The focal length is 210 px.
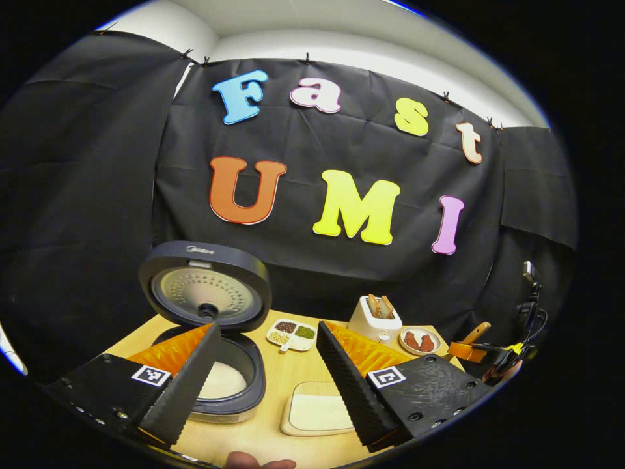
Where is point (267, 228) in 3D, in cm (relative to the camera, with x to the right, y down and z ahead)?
(-18.0, -2.8, 81.5)

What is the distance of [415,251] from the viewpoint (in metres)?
0.822

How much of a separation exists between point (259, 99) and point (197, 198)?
582 millimetres

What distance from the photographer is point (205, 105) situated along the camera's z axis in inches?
27.25

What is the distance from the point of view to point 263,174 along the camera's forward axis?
2.577 ft

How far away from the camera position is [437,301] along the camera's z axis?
797 millimetres

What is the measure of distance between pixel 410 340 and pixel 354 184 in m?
0.726

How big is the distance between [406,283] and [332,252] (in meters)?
0.373

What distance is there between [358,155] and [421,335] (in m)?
0.865

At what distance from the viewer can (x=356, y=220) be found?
83.8 cm

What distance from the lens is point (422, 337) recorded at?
2.094 feet

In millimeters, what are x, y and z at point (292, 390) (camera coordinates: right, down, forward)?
(-25, 428, 368)

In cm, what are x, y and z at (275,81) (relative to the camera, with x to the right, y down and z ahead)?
(-12.7, -81.7, 70.9)

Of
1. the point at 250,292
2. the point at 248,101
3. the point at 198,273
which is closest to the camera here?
the point at 198,273

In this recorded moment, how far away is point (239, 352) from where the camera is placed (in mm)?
349

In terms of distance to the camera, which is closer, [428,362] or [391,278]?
[428,362]

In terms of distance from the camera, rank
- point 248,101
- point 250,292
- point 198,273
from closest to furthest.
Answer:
1. point 198,273
2. point 250,292
3. point 248,101

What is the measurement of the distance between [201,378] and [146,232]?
0.894m

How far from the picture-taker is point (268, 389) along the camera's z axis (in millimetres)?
357

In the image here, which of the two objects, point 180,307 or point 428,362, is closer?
point 428,362

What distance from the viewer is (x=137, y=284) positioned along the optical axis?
25.33 inches

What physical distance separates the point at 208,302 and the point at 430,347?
2.474ft

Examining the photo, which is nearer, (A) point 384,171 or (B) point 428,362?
(B) point 428,362
